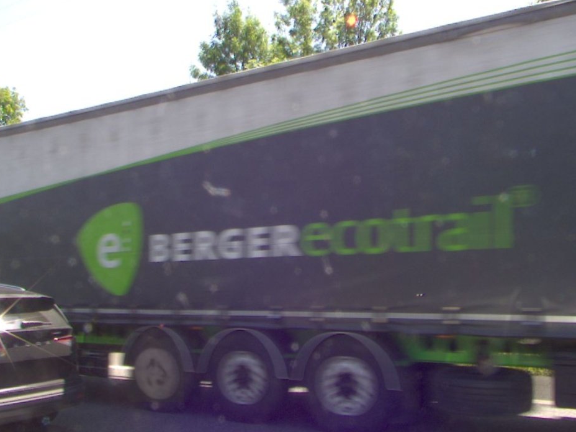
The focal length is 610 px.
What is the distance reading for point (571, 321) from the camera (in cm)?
521

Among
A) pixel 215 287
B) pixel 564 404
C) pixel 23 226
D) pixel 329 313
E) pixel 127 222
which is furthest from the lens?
pixel 23 226

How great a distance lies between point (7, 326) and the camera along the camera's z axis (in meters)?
5.51

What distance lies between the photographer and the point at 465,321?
559 centimetres

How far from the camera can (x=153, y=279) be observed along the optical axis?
24.7 ft

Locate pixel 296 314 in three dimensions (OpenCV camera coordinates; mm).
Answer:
(84, 1025, 6506)

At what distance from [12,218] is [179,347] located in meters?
3.62

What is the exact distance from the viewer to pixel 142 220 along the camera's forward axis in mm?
7762

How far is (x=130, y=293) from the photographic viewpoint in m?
7.65

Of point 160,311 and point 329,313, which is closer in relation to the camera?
point 329,313

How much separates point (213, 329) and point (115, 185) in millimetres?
2269

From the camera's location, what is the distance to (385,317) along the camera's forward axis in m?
6.00

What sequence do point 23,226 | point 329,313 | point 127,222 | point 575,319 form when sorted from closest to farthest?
1. point 575,319
2. point 329,313
3. point 127,222
4. point 23,226

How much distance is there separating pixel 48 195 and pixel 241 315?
366 centimetres

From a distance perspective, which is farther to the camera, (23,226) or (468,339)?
(23,226)

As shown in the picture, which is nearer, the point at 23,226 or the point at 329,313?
the point at 329,313

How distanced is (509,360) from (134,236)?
15.4ft

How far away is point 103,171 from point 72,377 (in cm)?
307

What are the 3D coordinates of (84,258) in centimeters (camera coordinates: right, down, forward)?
(-278, 57, 824)

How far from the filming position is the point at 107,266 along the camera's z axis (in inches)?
313

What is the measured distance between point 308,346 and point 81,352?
2409 mm

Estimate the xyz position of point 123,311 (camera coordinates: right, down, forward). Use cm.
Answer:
(-214, 119, 777)

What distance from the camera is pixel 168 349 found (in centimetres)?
739
